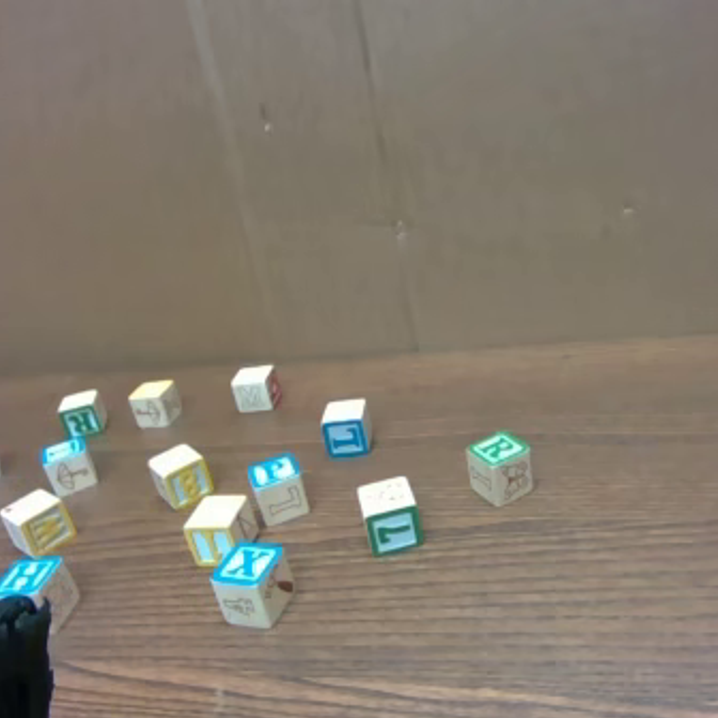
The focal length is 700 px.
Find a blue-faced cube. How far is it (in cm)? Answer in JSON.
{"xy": [255, 584], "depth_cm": 34.6}
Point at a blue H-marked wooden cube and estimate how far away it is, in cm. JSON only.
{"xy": [345, 424], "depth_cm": 48.8}
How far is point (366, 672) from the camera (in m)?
0.32
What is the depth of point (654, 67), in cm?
50.8
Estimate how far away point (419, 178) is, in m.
0.58
